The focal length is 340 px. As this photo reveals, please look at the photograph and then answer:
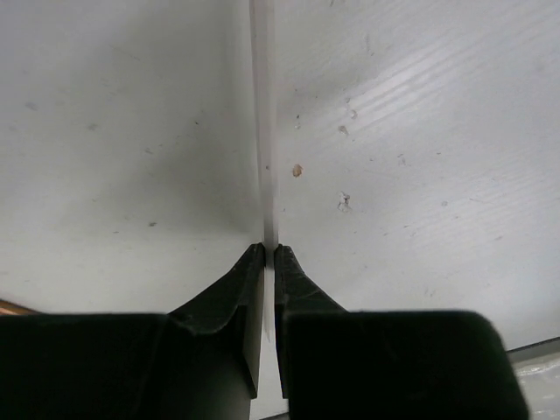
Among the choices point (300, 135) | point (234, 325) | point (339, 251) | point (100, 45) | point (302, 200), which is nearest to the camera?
point (234, 325)

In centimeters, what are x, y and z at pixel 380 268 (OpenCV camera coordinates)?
(5.1, 2.8, 17.9)

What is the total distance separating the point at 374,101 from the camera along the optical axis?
12.1 cm

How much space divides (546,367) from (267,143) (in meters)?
0.27

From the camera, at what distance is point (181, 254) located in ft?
0.54

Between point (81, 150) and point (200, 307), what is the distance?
0.09 metres

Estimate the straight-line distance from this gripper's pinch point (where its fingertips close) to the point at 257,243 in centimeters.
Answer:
0.6

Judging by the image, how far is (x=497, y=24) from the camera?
0.11m

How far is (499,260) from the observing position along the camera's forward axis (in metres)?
0.18

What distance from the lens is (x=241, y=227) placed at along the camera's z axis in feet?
0.51

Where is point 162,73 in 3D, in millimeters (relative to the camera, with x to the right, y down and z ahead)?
(-40, -47, 112)

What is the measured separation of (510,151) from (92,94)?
159 mm

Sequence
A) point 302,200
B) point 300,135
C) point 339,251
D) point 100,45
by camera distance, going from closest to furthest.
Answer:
point 100,45, point 300,135, point 302,200, point 339,251

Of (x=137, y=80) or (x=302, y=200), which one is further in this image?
(x=302, y=200)

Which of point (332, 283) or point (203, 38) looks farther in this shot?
point (332, 283)

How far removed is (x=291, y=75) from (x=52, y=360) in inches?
4.16

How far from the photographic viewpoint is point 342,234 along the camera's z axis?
16.3 cm

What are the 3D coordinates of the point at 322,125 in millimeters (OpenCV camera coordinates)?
(15, -33, 127)

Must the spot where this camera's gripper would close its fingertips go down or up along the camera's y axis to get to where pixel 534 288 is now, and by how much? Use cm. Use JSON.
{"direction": "down", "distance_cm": 2.6}

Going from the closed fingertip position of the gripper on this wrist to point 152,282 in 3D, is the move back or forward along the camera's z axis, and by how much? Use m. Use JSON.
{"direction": "forward", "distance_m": 0.029}

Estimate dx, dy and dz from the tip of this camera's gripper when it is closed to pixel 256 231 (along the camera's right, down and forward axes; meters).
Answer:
(-0.006, -0.009, 0.009)

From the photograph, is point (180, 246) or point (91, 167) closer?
point (91, 167)

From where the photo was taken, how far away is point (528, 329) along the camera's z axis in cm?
22.4

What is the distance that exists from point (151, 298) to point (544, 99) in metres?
0.20

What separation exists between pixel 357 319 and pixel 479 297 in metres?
0.20

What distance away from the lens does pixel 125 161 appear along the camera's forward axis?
0.435ft

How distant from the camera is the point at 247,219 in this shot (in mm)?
154
